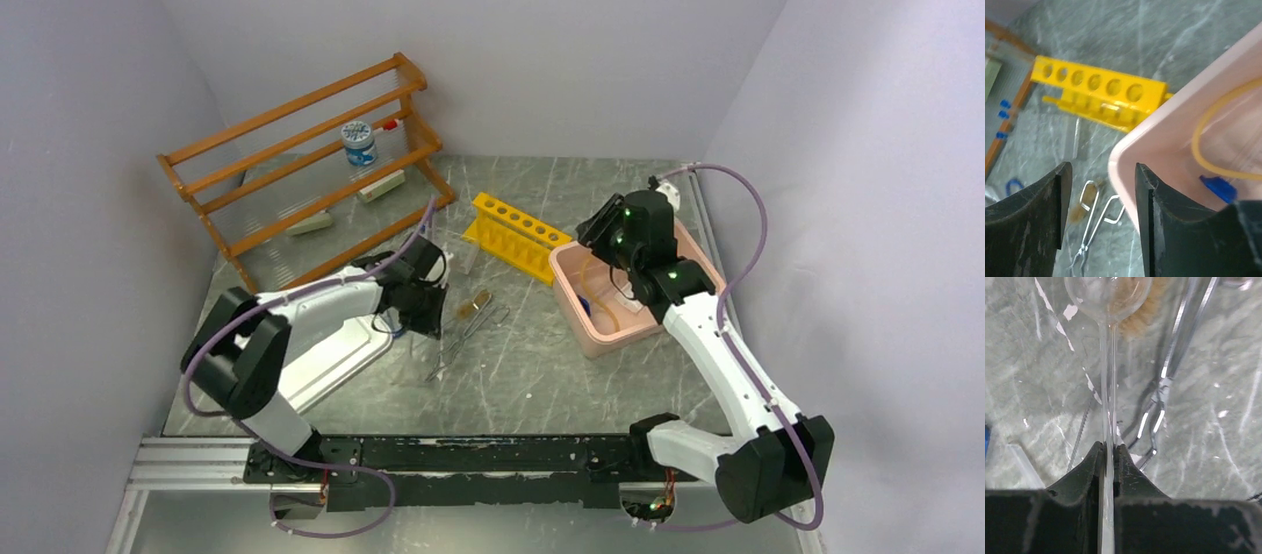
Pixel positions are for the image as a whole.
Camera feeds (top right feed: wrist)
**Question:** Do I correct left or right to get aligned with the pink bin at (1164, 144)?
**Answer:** Hmm, right.

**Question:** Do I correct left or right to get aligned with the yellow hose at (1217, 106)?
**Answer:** Hmm, right.

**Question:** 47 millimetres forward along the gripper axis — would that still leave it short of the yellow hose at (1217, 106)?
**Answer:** yep

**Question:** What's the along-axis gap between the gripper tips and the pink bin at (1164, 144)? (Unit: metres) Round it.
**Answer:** Estimated 0.09 metres.

